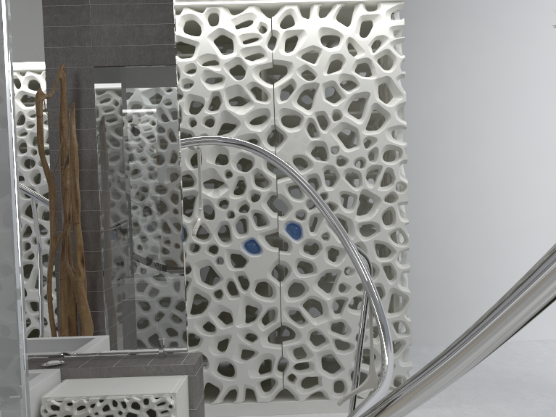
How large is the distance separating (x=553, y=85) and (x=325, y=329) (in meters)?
4.15

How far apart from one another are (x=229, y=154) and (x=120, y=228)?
231 centimetres

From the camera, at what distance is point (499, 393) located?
517 cm

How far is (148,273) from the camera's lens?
2664 mm

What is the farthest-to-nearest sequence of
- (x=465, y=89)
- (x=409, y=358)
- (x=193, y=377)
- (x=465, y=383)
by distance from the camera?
(x=465, y=89)
(x=409, y=358)
(x=465, y=383)
(x=193, y=377)

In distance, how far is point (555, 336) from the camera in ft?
23.1

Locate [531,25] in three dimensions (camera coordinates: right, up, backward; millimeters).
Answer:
(2807, 2029, -7047)

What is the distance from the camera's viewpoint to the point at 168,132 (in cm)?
266

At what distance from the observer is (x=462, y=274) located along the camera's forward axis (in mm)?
7092

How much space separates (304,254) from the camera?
4.91m

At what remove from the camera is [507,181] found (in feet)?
23.2

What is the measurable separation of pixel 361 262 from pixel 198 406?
1.36 meters

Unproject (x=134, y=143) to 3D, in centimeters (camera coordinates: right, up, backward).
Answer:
(-58, 26, -266)

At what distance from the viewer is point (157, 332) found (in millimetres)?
2663

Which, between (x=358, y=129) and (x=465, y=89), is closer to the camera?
(x=358, y=129)

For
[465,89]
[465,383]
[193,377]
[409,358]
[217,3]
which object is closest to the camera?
[193,377]

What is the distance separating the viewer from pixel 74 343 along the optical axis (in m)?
2.67

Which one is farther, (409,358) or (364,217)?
(409,358)

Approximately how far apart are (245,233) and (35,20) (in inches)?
101

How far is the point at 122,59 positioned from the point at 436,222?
5099mm

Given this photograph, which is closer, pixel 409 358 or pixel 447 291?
pixel 409 358

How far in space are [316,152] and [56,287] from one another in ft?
12.0

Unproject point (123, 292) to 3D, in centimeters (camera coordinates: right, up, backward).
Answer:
(-63, -35, -267)
